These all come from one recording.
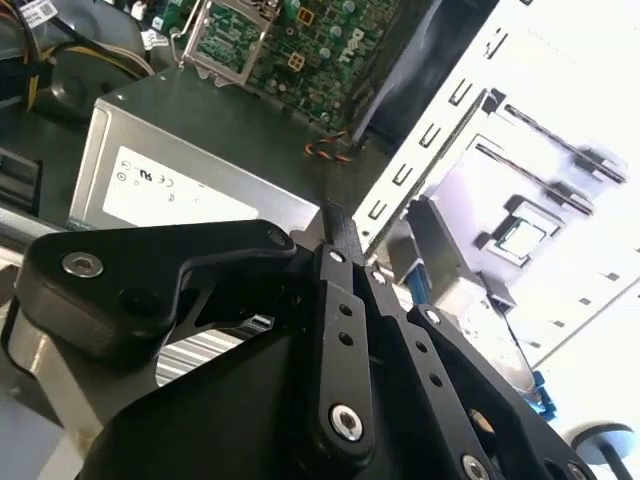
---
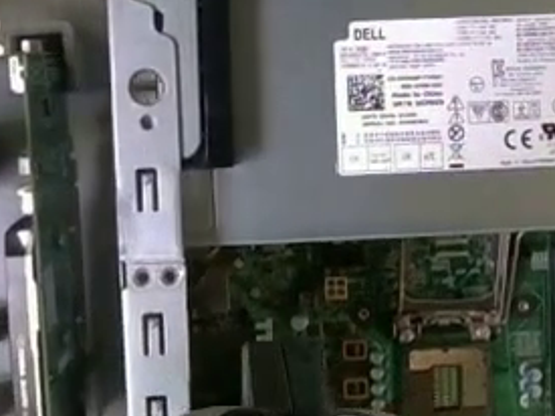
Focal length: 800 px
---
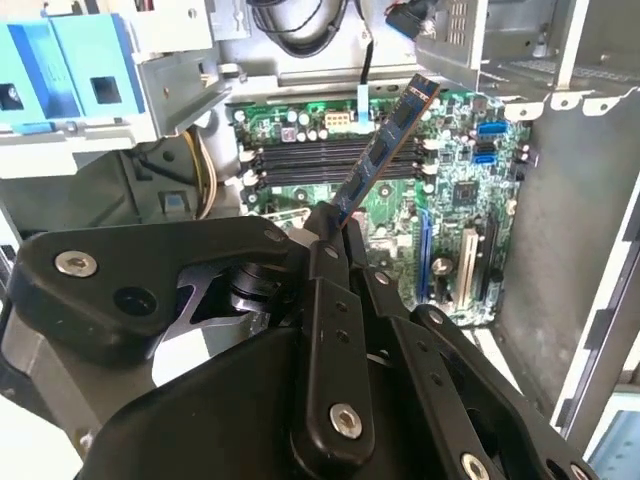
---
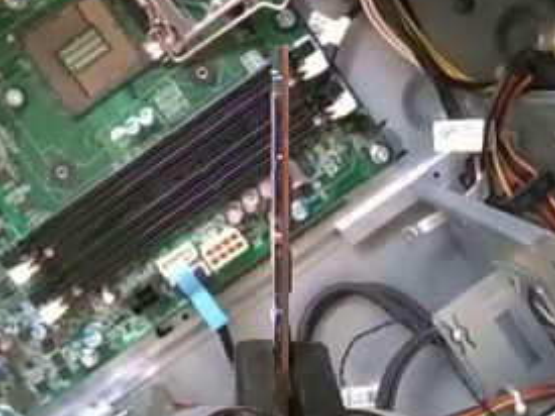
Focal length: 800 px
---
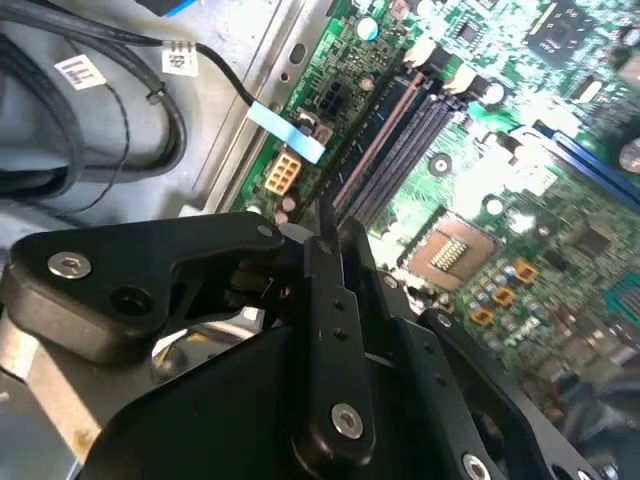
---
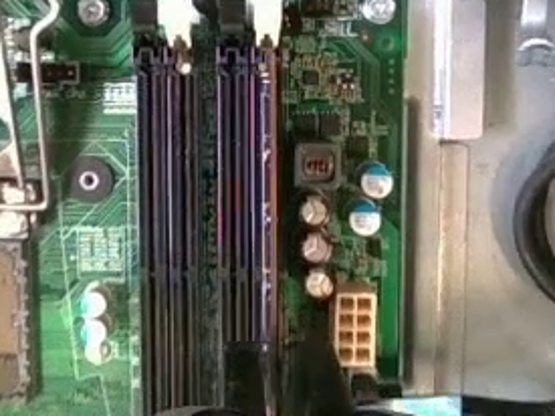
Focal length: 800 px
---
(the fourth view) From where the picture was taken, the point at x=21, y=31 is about 331 mm away.
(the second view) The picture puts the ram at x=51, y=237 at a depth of 311 mm.
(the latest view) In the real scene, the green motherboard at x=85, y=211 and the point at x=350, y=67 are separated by 77 mm, point to point.
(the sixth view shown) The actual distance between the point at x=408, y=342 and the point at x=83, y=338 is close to 88 mm.
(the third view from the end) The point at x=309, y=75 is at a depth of 332 mm.
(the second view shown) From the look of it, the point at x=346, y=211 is 227 mm from the camera.
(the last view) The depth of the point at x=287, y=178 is 199 mm.
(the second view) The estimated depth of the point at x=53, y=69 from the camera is 318 mm.
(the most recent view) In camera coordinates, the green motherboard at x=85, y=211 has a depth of 204 mm.
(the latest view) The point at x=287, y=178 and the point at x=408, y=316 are 55 mm apart.
